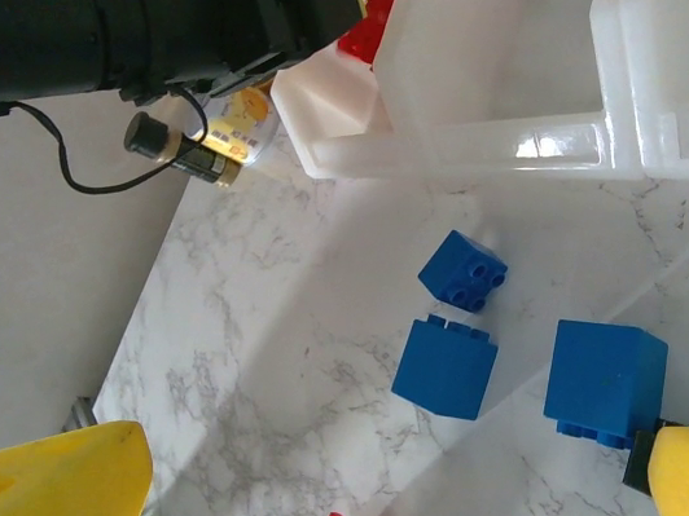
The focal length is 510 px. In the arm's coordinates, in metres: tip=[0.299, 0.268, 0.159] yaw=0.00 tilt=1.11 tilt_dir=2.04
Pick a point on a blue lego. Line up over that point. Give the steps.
Blue lego: pixel (606, 383)
Going straight down, the gripper lands at: (633, 483)
Offset right in the picture ≈ -0.002 m
Offset up in the picture ≈ 0.033 m
Picture right, in the arm's axes = (cos(yaw), sin(yaw)) = (cos(0.00), sin(0.00)) = (1.000, 0.000)
Picture up, in the arm's axes = (-sin(yaw), cos(yaw)) = (0.000, 1.000)
Move = offset right * picture right + offset up * picture up = -0.002 * (1.000, 0.000) + 0.033 * (0.000, 1.000) = (-0.002, 0.033) m
New position = tip + move = (0.299, 0.268) + (-0.002, 0.033) = (0.297, 0.301) m
Distance to move = sqrt((-0.002)^2 + 0.033^2) = 0.033 m
Already lined up (within 0.02 m)? 0.033 >= 0.02, so no
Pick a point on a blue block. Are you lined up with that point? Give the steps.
Blue block: pixel (444, 367)
Going straight down, the gripper lands at: (633, 483)
Offset right in the picture ≈ -0.074 m
Offset up in the picture ≈ 0.052 m
Picture right, in the arm's axes = (cos(yaw), sin(yaw)) = (cos(0.00), sin(0.00)) = (1.000, 0.000)
Picture up, in the arm's axes = (-sin(yaw), cos(yaw)) = (0.000, 1.000)
Move = offset right * picture right + offset up * picture up = -0.074 * (1.000, 0.000) + 0.052 * (0.000, 1.000) = (-0.074, 0.052) m
New position = tip + move = (0.299, 0.268) + (-0.074, 0.052) = (0.225, 0.320) m
Distance to move = sqrt((-0.074)^2 + 0.052^2) = 0.090 m
Lined up (within 0.02 m)? 0.090 >= 0.02, so no
